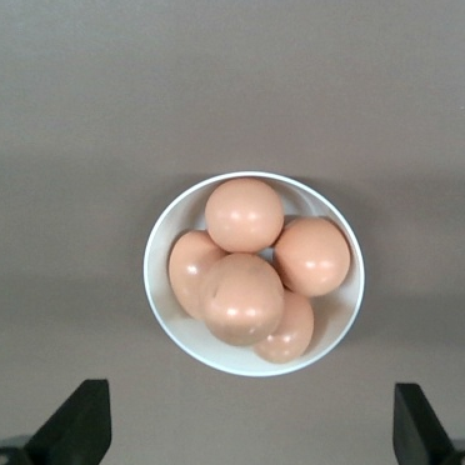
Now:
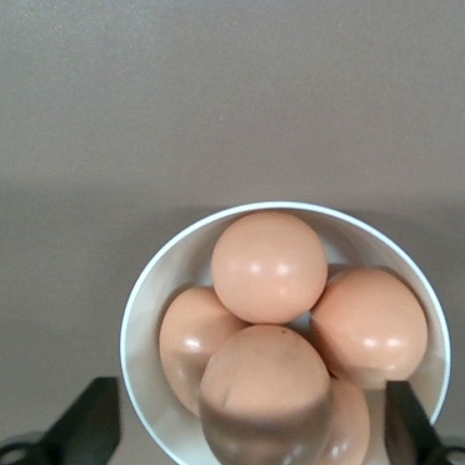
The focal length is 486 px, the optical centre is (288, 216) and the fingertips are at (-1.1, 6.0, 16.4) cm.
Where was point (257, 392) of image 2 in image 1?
[233, 290]
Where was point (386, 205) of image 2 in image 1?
[329, 174]
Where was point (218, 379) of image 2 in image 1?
[209, 285]
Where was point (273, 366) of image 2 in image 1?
[244, 275]
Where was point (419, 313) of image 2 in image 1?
[344, 246]
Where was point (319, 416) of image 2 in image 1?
[274, 308]
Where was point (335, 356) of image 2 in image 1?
[287, 275]
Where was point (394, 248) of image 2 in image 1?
[326, 203]
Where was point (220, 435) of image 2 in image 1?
[210, 317]
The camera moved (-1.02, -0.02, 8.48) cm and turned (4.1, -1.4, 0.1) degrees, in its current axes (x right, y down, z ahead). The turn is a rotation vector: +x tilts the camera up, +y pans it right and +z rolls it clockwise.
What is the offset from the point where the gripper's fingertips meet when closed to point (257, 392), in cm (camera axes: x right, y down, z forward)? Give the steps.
Same point in image 1: (233, 290)
Lens distortion: small
Without the rotation = (233, 290) rotated by (-4.1, 1.4, -0.1) degrees = (244, 326)
Disparity in y = 326 - 392 = -66 px
Pixels from centre = 326 - 216 = 110 px
Depth = (focal length * move down - pixels from centre * move ahead) / disparity = (486 * (-0.02) - 110 * 8.48) / (-66) = (-9.72 - 932.8) / (-66) = -942.52 / (-66) = 14.3 cm
Right of the camera = (x - centre x) * depth / focal length = (257 - 288) * 14.3 / 486 = -0.9 cm
Down from the camera = (y - centre y) * depth / focal length = (392 - 216) * 14.3 / 486 = 5.2 cm
From the fingertips = (right, down, depth) - fingertips = (-0.9, 5.2, 14.3) - (-1.1, 6.0, 16.4) = (0.2, -0.8, -2.1) cm
Would the fingertips close on that exact spot? yes
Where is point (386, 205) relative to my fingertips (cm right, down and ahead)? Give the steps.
Same point in image 1: (329, 174)
Lens distortion: small
Without the rotation = (329, 174) rotated by (-4.1, 1.4, -0.1) degrees = (341, 209)
Disparity in x = 341 - 386 = -45 px
Pixels from centre = 341 - 288 = 53 px
Depth = (focal length * move right - pixels from centre * move ahead) / disparity = (486 * (-1.02) - 53 * 8.48) / (-45) = (-495.72 - 449.44) / (-45) = -945.16 / (-45) = 21.0 cm
Right of the camera = (x - centre x) * depth / focal length = (386 - 288) * 21.0 / 486 = 4.2 cm
Down from the camera = (y - centre y) * depth / focal length = (205 - 216) * 21.0 / 486 = -0.5 cm
From the fingertips = (right, down, depth) - fingertips = (4.2, -0.5, 21.0) - (-1.1, 6.0, 16.4) = (5.3, -6.5, 4.6) cm
Would the fingertips close on that exact spot? no
